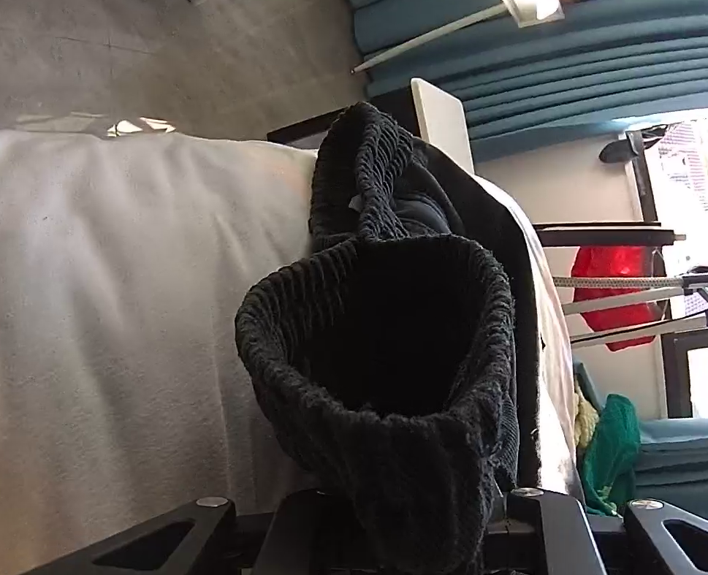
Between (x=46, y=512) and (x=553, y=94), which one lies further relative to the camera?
(x=553, y=94)

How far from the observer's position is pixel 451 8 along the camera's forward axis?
1.73 m

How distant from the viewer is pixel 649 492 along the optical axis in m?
1.70

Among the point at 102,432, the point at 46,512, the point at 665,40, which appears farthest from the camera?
the point at 665,40

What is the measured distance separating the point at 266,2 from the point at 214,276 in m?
1.49

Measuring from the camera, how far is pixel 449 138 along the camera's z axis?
4.308 ft

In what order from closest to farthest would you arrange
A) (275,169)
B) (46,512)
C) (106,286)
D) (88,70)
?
(46,512)
(106,286)
(275,169)
(88,70)

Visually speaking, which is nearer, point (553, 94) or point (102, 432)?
point (102, 432)

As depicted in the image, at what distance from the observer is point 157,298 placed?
19.4 cm

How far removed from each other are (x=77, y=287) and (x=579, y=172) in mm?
1860

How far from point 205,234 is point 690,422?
192.3 cm

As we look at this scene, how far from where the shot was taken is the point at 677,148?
173.5 cm

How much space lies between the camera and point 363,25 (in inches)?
74.52

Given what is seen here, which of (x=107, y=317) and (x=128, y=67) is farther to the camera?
(x=128, y=67)

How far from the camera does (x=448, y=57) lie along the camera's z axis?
5.875 feet

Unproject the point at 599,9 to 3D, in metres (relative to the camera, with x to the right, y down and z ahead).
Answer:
(0.793, -0.973, 1.556)

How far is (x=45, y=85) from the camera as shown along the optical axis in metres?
0.81

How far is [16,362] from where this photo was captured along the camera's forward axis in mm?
141

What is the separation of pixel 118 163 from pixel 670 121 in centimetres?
186.7

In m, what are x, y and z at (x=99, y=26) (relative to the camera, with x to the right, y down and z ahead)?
(-0.522, -0.522, 0.916)

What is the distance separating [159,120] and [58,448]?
3.500ft

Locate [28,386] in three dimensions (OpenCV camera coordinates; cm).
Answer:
(-9.9, 2.7, 14.1)

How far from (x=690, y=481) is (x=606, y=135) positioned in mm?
1289
